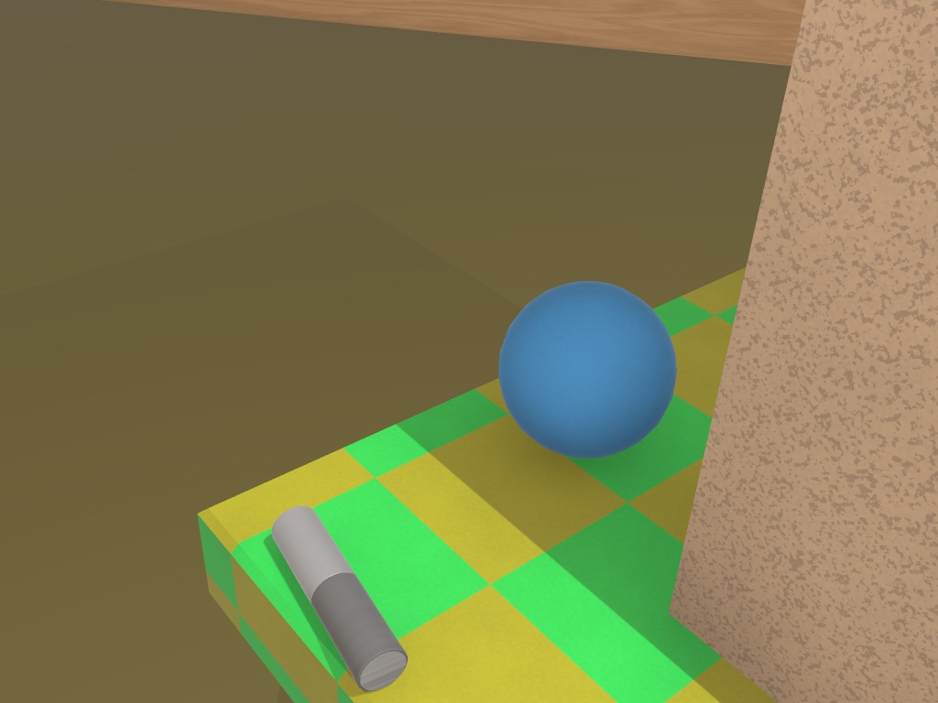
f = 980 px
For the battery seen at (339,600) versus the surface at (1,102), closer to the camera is the battery seen at (339,600).
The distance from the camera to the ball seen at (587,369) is 218 mm.
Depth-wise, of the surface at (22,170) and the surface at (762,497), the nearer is the surface at (762,497).
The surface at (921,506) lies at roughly 148 mm from the camera.
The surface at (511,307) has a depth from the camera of 2084 mm.
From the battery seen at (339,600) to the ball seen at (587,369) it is 73 mm.
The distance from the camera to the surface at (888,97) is 131 mm.
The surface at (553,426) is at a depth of 225 mm.
